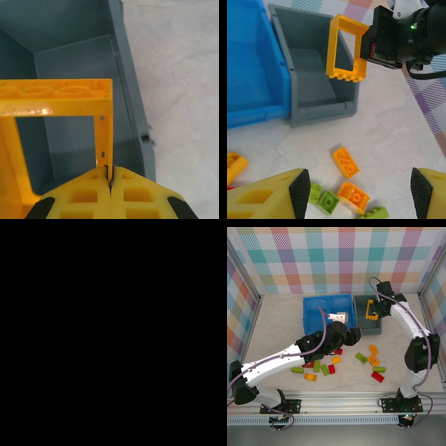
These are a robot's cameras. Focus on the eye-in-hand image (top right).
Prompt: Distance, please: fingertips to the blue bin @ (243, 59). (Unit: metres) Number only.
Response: 0.434

